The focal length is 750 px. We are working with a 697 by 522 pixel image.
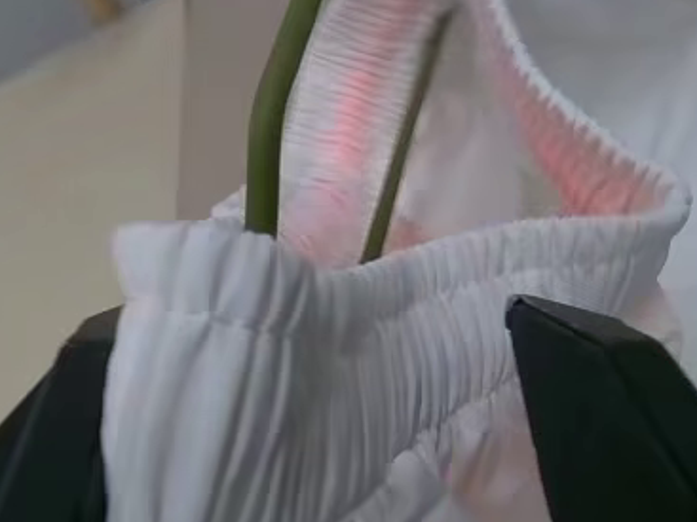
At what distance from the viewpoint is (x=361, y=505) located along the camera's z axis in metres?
0.082

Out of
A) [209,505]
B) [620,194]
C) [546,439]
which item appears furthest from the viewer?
[620,194]

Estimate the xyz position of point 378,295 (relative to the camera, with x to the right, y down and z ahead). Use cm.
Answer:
(0.4, 0.4, 9.4)

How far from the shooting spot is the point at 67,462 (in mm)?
58

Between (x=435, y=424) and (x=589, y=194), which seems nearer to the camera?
(x=435, y=424)

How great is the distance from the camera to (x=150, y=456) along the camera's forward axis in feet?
0.198

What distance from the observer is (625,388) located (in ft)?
0.245

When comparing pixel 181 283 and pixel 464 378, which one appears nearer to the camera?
pixel 181 283

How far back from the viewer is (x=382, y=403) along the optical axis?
0.091 m

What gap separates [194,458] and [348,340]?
2.9 cm

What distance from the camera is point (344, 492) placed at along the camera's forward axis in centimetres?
7.8

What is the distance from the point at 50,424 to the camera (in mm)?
62

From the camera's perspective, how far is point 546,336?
0.302ft

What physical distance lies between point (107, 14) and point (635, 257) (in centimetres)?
70.9

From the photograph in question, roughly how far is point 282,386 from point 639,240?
0.076 meters

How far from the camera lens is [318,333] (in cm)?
7.6

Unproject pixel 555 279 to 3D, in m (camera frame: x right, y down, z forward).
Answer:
(0.030, 0.003, 0.113)

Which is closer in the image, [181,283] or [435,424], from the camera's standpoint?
[181,283]

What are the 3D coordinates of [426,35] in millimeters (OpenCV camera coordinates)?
(19, -57, 194)

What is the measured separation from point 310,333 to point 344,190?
0.391 feet

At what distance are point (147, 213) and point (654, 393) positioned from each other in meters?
0.443

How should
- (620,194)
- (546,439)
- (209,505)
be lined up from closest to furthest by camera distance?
(209,505) → (546,439) → (620,194)

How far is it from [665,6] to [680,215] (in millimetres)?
304
